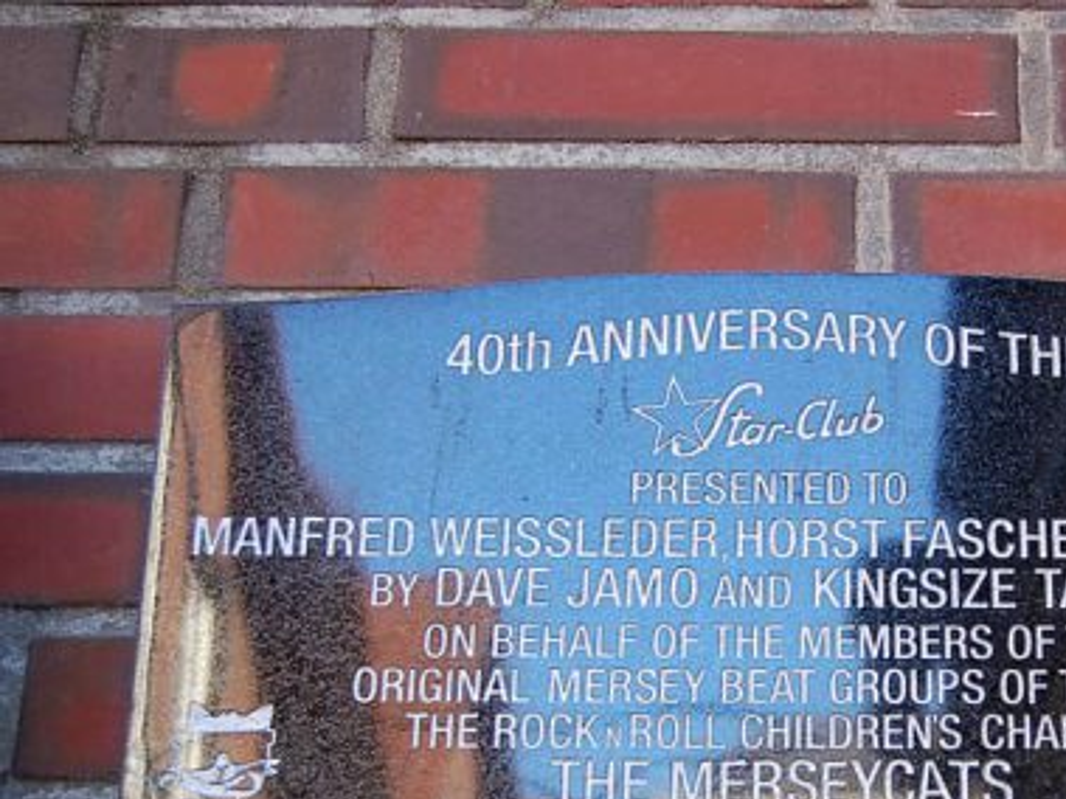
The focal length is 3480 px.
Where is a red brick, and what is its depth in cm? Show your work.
Pixel: (524, 226)
Endpoints: (232, 232), (850, 220)
Apparent size = sqrt((850 - 232)^2 + (232 - 220)^2) = 618 px
True size: about 23.7 cm
Distance from the camera = focal length * true size / apparent size = 3480 * 23.7 / 618 = 133.5 cm
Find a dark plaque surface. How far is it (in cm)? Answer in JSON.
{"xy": [774, 637], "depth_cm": 124.7}
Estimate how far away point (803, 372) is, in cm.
128.8
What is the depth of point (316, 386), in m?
1.294
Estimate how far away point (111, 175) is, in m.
1.340
